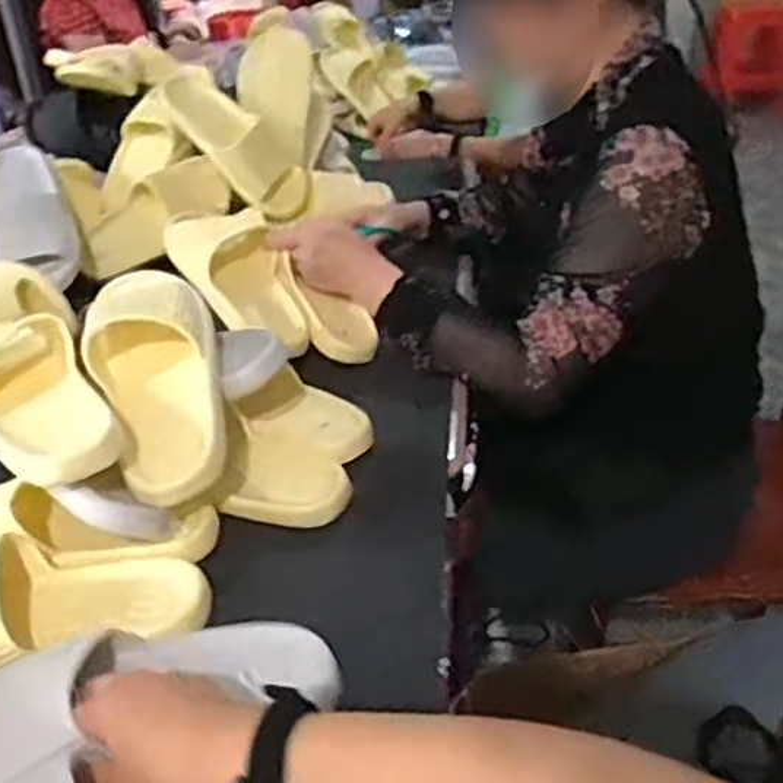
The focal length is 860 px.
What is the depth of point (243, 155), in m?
1.207
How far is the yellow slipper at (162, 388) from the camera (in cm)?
73.5
